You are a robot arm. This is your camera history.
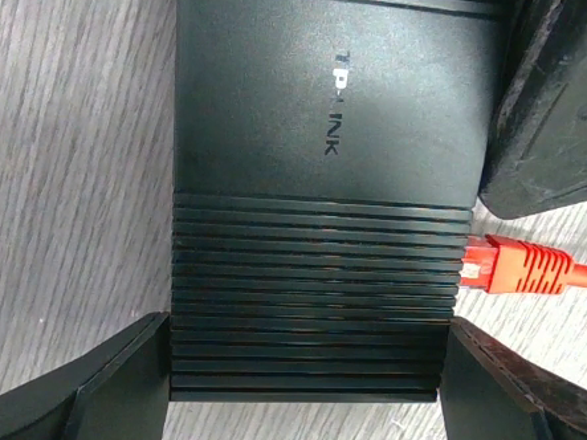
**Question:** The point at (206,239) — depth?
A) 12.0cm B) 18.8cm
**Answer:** A)

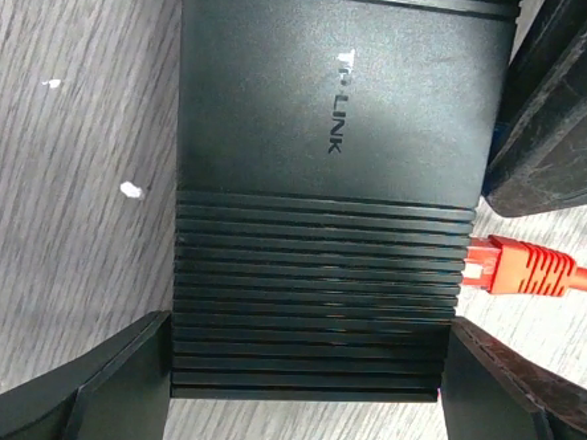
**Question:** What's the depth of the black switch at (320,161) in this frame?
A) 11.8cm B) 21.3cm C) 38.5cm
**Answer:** A)

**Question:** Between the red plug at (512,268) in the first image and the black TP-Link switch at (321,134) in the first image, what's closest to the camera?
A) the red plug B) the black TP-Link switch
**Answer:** B)

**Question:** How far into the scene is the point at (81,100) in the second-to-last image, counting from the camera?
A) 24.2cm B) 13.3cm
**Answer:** B)

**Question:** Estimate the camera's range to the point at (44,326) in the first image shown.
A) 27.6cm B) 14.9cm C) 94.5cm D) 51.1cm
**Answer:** B)

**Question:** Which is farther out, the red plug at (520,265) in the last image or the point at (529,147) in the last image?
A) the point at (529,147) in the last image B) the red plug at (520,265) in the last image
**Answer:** B)

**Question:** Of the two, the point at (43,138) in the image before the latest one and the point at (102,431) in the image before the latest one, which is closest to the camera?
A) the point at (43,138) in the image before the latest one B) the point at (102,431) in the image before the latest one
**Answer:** B)

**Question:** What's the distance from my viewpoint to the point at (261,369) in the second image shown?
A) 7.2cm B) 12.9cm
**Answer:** B)

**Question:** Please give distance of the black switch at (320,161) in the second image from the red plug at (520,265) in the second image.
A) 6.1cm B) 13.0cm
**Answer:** A)

